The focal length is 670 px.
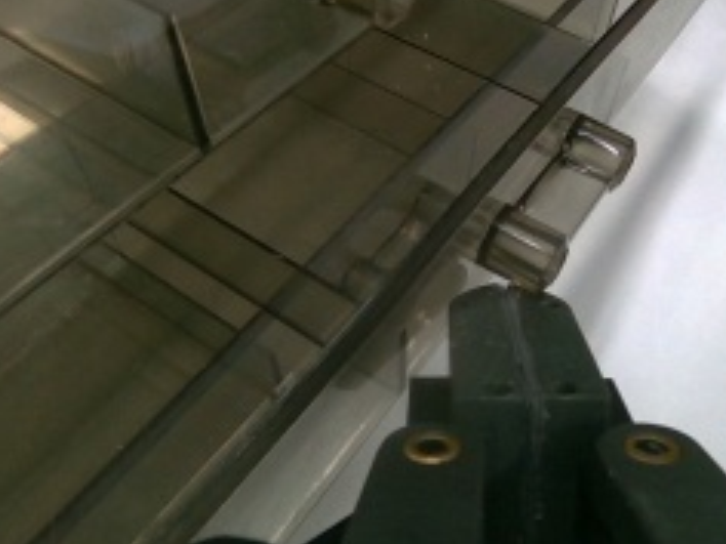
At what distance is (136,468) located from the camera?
85 mm

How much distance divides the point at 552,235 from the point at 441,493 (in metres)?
0.06

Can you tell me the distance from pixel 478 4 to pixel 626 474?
0.18 meters

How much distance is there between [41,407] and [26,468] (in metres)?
0.01

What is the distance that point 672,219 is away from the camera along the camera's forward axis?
17.0 centimetres

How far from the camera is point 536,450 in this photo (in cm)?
7.4

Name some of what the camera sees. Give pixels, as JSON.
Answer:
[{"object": "clear cylindrical drawer knob", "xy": [521, 253]}]

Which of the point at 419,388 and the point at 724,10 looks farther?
the point at 724,10

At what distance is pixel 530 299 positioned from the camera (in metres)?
0.10

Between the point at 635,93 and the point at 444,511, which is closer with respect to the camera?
the point at 444,511

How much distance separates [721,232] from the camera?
16.7cm

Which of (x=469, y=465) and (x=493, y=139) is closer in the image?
(x=469, y=465)

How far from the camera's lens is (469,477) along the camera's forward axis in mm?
64

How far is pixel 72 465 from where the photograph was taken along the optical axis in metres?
0.12

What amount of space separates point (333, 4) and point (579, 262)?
3.99 inches

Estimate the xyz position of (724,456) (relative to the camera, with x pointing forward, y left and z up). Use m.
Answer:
(0.133, -0.077, -0.039)

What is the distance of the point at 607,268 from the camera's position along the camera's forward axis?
0.16m

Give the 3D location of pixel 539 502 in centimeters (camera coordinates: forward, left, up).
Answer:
(7.5, -2.1, -2.7)
